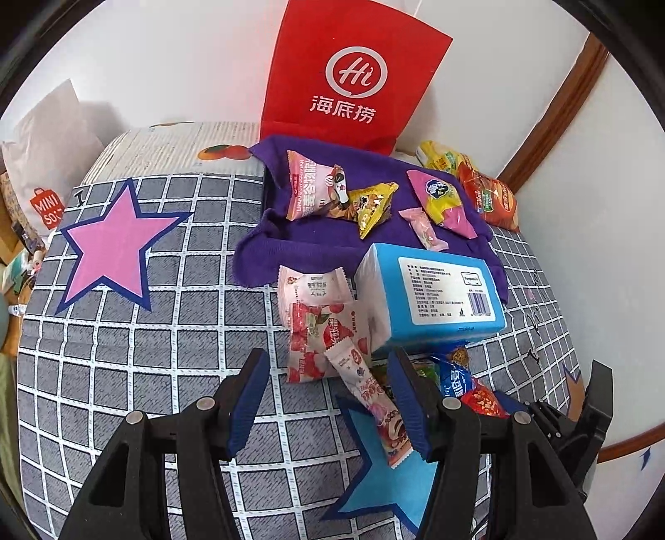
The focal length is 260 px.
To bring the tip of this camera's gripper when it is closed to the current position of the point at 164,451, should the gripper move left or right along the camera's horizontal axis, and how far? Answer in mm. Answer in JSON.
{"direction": "left", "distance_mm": 54}

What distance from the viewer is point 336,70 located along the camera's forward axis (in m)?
0.25

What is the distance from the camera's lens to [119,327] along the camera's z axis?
0.17m

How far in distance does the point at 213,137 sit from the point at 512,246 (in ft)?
1.99

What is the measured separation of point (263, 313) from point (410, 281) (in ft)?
0.43

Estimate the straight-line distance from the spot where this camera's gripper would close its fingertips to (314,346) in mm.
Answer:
69

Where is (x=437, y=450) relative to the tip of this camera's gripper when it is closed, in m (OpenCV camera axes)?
(0.033, 0.014, -0.070)

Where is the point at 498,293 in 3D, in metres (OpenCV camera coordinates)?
(0.247, 0.006, 0.310)

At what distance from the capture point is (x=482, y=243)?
0.34 metres

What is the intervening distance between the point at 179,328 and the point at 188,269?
0.06m

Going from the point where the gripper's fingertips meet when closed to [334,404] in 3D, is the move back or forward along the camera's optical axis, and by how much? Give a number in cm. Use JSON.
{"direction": "forward", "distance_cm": 6.8}

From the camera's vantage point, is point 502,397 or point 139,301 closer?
point 139,301

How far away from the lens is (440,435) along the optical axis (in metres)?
0.07

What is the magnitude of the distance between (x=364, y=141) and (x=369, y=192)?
15.8cm

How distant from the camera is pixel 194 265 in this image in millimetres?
222

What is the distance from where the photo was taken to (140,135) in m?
0.30

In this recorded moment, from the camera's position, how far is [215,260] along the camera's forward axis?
230mm

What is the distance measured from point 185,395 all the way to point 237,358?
55 millimetres

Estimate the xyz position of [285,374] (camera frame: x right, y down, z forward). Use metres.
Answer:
(-0.035, 0.071, 0.200)

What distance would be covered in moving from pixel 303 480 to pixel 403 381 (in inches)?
5.31

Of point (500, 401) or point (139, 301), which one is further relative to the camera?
point (500, 401)

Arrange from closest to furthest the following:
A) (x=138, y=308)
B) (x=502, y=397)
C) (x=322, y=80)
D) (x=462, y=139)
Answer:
(x=138, y=308), (x=502, y=397), (x=322, y=80), (x=462, y=139)

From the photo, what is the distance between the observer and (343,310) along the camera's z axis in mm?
218

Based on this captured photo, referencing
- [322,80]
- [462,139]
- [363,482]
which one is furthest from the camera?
[462,139]

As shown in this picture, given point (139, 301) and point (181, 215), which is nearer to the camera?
point (139, 301)

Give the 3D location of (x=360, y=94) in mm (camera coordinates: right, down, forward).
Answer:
(46, -273, 282)

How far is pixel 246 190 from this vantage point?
28.7 centimetres
